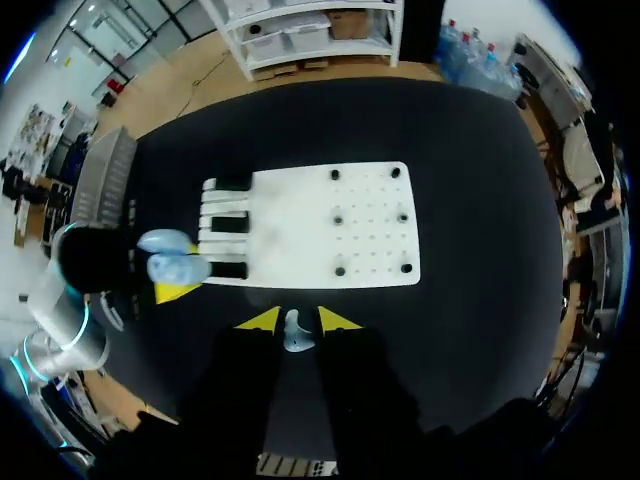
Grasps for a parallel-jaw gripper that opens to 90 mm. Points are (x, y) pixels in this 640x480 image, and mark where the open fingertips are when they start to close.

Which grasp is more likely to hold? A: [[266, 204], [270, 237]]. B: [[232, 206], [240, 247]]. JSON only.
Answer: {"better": "B", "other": "misses"}

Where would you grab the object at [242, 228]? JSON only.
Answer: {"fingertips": [[233, 210], [234, 242]]}

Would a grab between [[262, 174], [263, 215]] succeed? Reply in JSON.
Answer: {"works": false, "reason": "slips"}

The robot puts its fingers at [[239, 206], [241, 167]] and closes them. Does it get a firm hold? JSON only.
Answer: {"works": true}

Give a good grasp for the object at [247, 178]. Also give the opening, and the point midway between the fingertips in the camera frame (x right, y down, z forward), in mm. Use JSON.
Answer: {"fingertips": [[234, 204], [242, 168]], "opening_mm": 53, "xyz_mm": [-96, -65, 278]}

